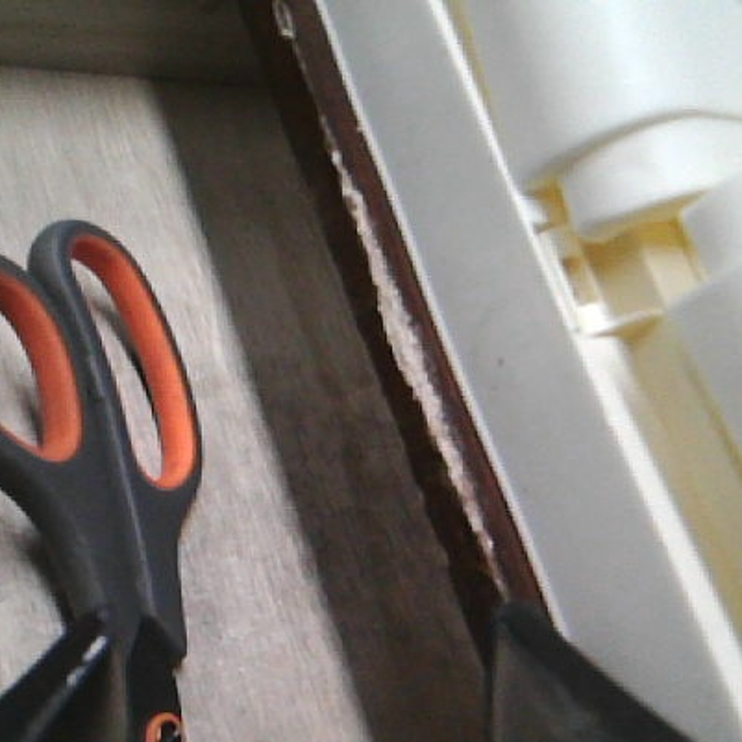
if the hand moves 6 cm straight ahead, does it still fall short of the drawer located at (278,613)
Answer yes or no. yes
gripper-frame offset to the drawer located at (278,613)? 1.0 cm left / 5.3 cm down / 9.8 cm forward
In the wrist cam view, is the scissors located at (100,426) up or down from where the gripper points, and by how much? 0.1 cm up
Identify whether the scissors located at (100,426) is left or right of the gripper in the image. left
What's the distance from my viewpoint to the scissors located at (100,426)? 19.8 cm
